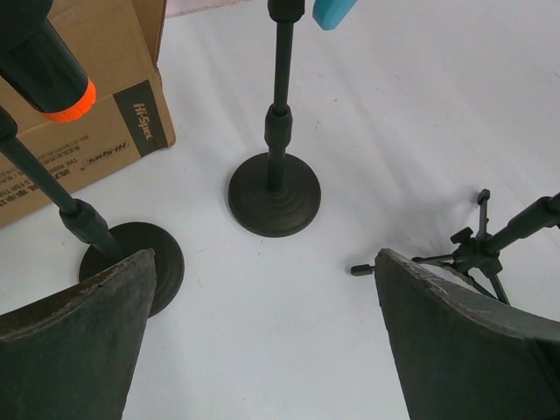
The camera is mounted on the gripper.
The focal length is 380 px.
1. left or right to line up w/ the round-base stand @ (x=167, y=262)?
left
